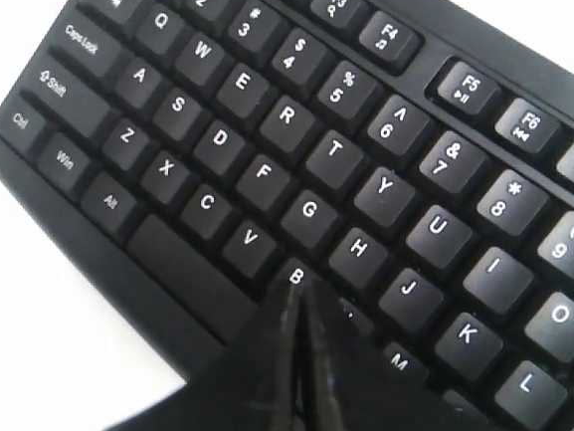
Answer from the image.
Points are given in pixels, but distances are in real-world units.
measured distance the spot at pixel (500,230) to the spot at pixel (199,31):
5 in
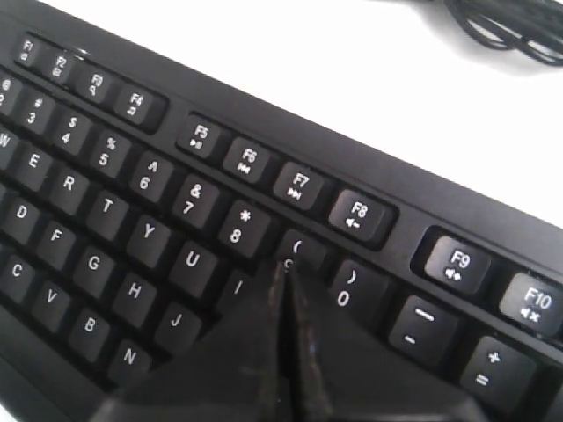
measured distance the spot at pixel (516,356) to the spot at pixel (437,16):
4 in
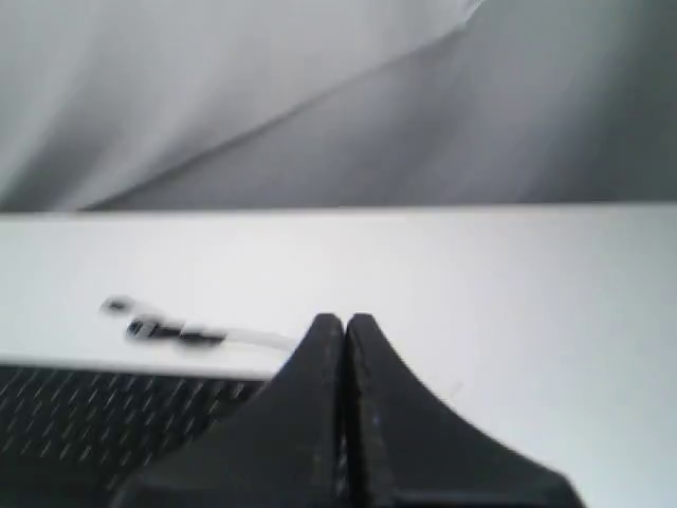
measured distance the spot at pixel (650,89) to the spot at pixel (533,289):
17 in
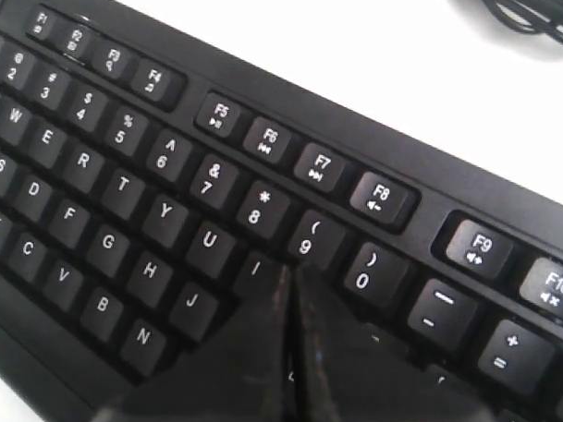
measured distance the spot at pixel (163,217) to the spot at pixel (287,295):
3 in
